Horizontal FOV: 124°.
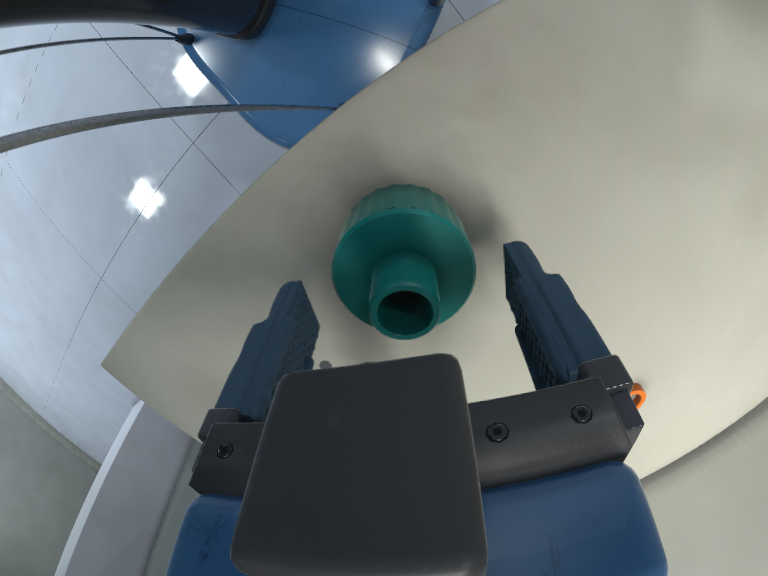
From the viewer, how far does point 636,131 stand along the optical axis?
0.152 metres

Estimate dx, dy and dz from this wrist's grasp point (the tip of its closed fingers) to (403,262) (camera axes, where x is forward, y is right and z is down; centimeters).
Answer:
(-0.9, -0.1, -1.1)

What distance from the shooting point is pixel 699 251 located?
18.9 cm

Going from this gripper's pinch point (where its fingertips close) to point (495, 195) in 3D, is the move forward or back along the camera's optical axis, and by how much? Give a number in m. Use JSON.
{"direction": "forward", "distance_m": 0.023}

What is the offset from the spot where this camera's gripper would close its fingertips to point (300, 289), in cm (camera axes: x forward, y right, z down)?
(-0.5, -4.6, 0.1)

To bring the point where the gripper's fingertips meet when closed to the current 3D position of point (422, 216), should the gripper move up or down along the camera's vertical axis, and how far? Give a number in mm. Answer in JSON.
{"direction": "up", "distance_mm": 30}

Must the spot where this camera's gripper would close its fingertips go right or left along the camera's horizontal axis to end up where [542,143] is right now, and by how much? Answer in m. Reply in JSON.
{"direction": "right", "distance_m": 0.073}

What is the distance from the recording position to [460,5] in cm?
69.2

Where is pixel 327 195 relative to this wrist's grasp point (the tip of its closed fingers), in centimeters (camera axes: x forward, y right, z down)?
(2.7, -4.0, -4.9)

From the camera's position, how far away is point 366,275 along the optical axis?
6.54 inches

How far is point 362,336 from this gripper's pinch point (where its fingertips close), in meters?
0.091

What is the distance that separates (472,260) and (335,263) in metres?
0.063

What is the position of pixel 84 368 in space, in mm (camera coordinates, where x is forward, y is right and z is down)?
(1576, -1808, 486)

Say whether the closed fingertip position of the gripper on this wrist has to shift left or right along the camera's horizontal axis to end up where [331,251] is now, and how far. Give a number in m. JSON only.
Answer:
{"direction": "left", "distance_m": 0.040}

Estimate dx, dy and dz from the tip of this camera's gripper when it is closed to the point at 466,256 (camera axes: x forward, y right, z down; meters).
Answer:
(0.001, 0.028, -0.014)

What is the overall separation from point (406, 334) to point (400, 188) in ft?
0.242

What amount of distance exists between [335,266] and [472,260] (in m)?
0.063

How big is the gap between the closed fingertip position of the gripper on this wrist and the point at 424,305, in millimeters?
12

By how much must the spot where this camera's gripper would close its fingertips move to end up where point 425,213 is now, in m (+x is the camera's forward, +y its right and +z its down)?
(-0.009, 0.008, -0.032)

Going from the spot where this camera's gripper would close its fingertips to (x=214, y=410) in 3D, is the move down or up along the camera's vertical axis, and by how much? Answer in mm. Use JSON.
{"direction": "down", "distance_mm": 37}
